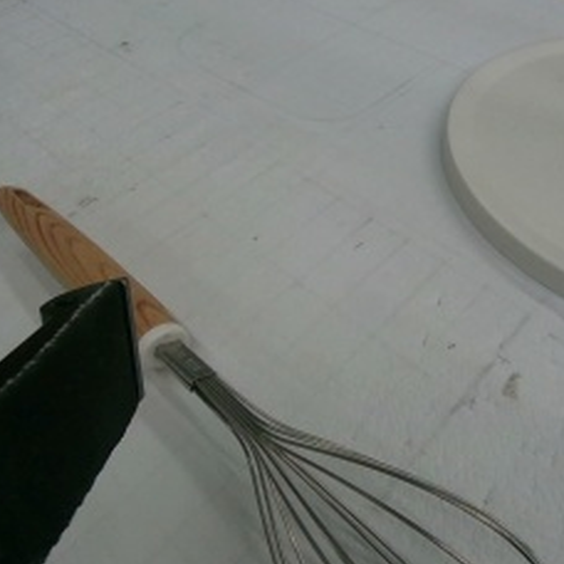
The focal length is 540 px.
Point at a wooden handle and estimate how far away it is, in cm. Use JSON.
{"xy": [70, 253], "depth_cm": 20.1}
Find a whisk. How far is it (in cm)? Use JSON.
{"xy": [335, 530], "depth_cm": 15.6}
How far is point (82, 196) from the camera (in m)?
0.25
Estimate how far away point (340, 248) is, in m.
0.23
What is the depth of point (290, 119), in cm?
28.5
